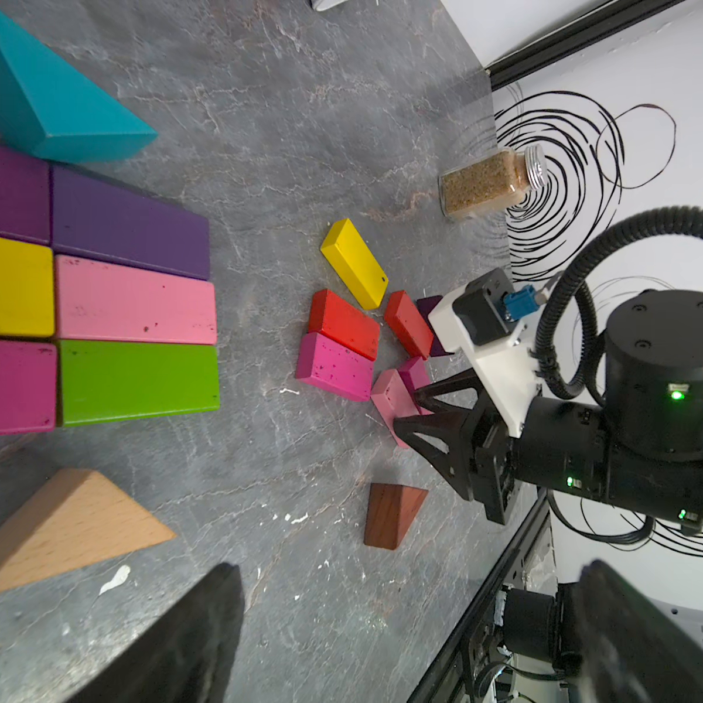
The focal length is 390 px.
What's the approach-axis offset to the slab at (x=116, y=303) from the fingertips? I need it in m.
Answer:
About 0.086 m.
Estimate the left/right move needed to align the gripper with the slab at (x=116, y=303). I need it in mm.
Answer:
Left by 115 mm.
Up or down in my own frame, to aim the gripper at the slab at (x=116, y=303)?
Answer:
Up.
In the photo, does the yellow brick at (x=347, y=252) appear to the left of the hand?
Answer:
Yes.
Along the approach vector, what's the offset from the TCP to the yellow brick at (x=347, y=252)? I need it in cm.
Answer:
About 22.3 cm.
